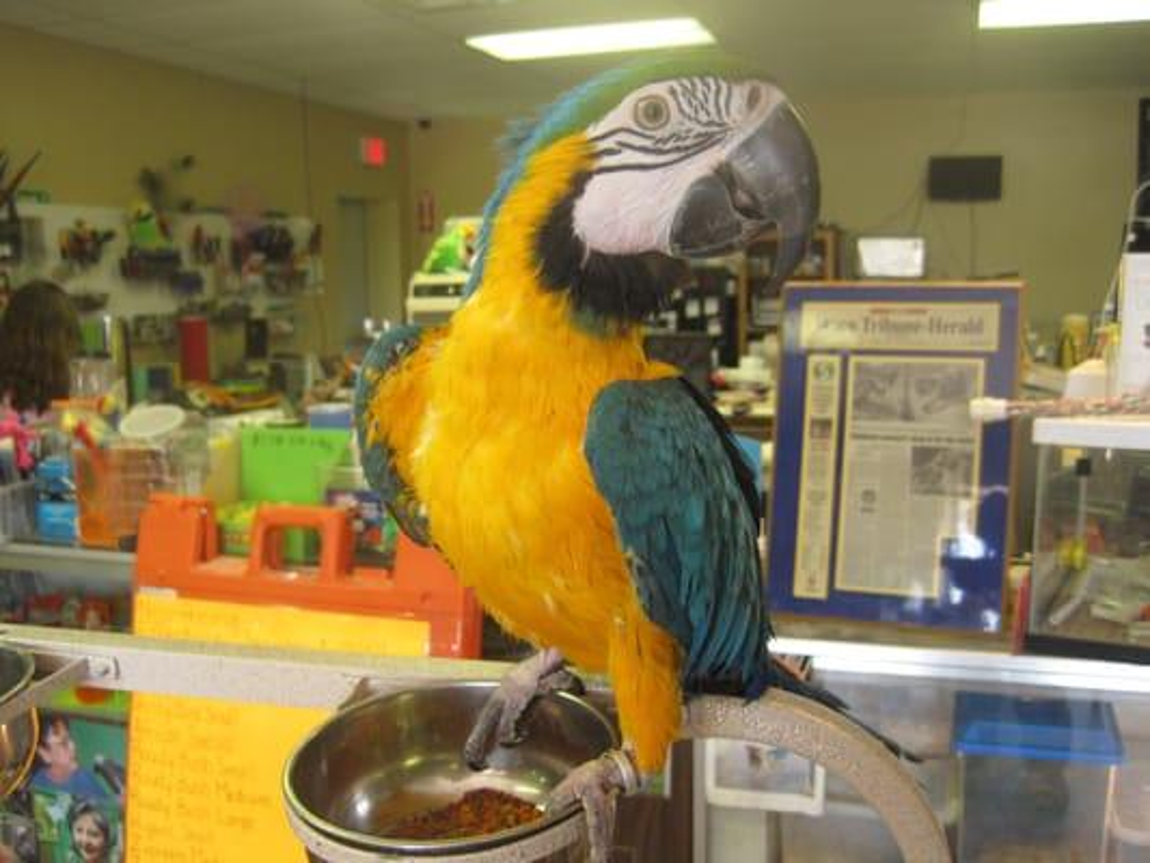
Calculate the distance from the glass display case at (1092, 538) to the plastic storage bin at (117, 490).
1.8 metres
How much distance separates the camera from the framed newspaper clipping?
2.7 metres
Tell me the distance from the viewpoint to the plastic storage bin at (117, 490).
3.0 metres
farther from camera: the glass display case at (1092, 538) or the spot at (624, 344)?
the glass display case at (1092, 538)
